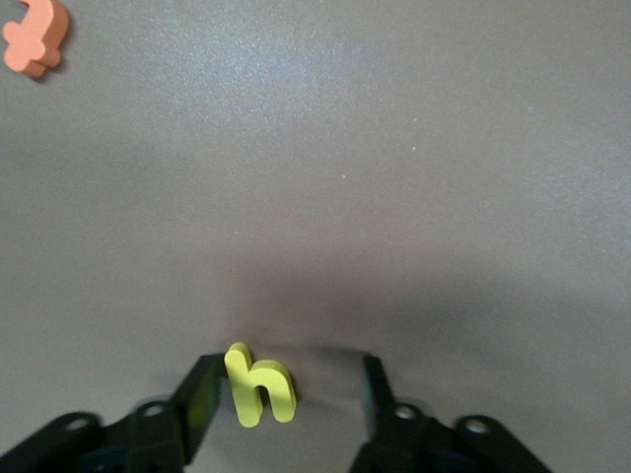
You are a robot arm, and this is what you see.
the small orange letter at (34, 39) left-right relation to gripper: left
